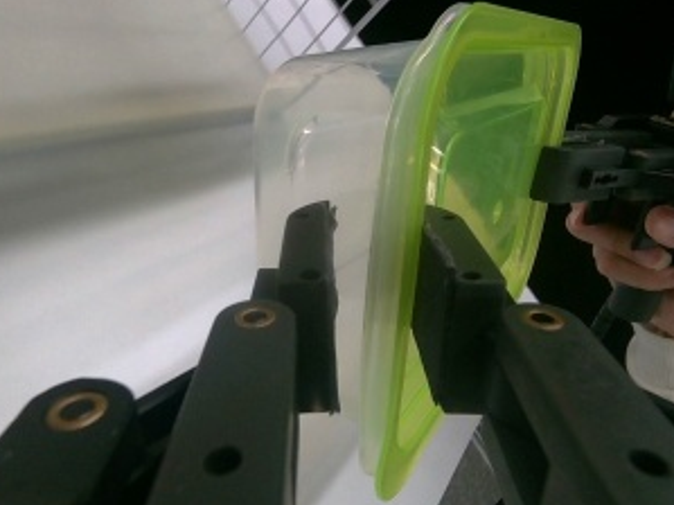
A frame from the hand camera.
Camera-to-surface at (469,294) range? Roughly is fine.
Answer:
8 centimetres.
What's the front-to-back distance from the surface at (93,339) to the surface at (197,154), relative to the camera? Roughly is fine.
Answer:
9 centimetres.
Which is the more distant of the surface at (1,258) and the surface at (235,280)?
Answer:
The surface at (235,280).
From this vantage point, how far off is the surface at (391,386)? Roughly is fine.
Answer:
11 centimetres.
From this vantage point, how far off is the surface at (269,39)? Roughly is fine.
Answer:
41 centimetres.
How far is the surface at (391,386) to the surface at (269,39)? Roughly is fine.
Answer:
37 centimetres.
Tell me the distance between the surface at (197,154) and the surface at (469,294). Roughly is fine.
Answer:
26 centimetres.
